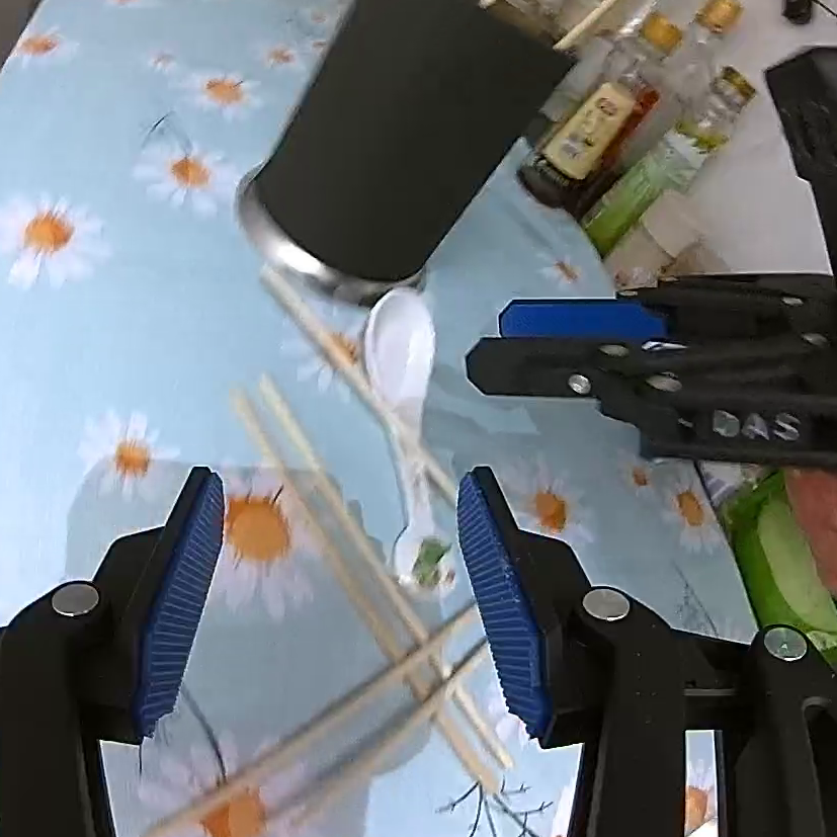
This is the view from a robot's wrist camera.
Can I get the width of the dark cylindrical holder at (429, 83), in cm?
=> 9.6 cm
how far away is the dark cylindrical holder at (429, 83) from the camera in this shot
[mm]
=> 246 mm
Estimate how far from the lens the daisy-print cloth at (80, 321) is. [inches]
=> 9.6 in
